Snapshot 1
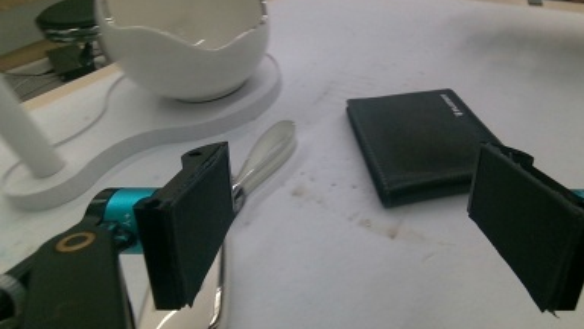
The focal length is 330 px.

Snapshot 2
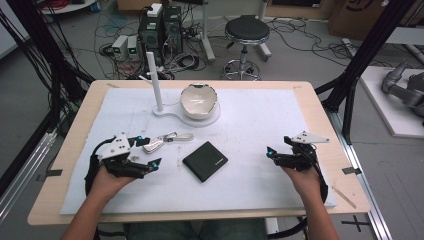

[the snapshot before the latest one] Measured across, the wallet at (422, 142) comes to 9.7 centimeters.
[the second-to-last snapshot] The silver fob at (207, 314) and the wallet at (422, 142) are 17.2 centimeters apart.
